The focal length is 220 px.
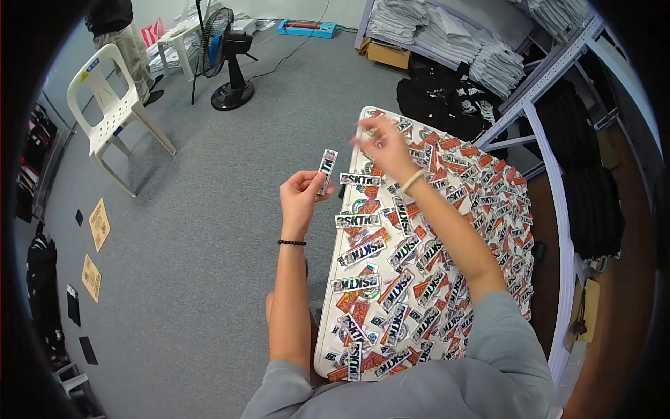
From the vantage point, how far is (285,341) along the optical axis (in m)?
0.298

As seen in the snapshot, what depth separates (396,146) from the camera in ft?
1.066

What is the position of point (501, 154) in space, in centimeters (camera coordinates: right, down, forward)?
(105.4, -43.9, 108.4)

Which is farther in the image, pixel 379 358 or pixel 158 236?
pixel 158 236

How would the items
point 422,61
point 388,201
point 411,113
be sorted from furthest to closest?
point 422,61 > point 411,113 > point 388,201

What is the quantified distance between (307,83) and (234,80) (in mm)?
440

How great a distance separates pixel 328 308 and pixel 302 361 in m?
0.104

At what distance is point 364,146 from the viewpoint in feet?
1.118

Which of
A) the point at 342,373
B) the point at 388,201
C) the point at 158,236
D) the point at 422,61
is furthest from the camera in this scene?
the point at 422,61

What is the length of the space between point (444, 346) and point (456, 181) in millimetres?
376

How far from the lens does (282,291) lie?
0.323 metres

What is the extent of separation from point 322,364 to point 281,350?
0.078 m

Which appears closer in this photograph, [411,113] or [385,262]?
[385,262]

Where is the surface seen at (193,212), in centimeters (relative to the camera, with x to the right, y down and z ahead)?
(-68.0, -3.5, 80.9)

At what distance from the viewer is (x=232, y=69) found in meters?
0.836

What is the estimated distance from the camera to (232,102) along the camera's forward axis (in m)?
1.014

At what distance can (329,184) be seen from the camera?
0.386 meters

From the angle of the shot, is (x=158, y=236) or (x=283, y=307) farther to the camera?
(x=158, y=236)

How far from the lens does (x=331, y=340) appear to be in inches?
12.87

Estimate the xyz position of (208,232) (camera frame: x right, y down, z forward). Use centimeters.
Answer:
(-58.0, 5.2, 80.3)

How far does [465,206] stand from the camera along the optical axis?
1.454ft

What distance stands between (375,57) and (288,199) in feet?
4.661

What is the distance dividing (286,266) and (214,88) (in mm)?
1360
